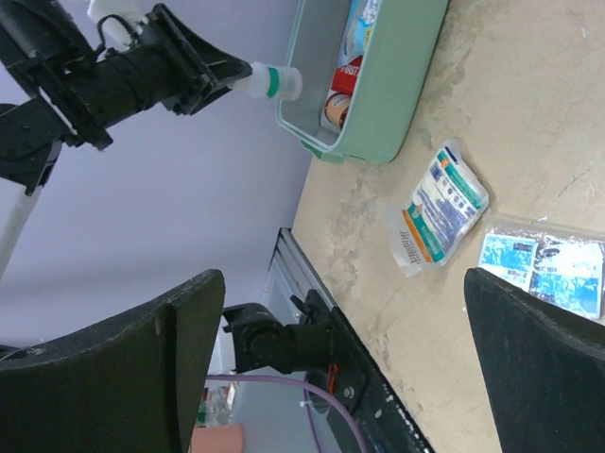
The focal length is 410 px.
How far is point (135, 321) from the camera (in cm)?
9.2
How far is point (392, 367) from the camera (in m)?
0.460
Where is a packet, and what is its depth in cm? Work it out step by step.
Position in the image: (427, 226)
Edge pixels: (395, 257), (473, 172)
Span in the image = √((473 − 395)² + (257 − 172)²) = 115 px
Real span ≈ 11.0 cm
Depth = focal length × real span ÷ span in the image = 410 × 11.0 ÷ 115 = 39.2 cm
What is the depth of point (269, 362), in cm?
49.5
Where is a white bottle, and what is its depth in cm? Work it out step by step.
Position in the image: (274, 82)
Edge pixels: (264, 97), (269, 65)
Span in the image = √((269 − 264)² + (97 − 65)²) = 32 px
Real span ≈ 4.0 cm
Depth = focal length × real span ÷ span in the image = 410 × 4.0 ÷ 32 = 51.2 cm
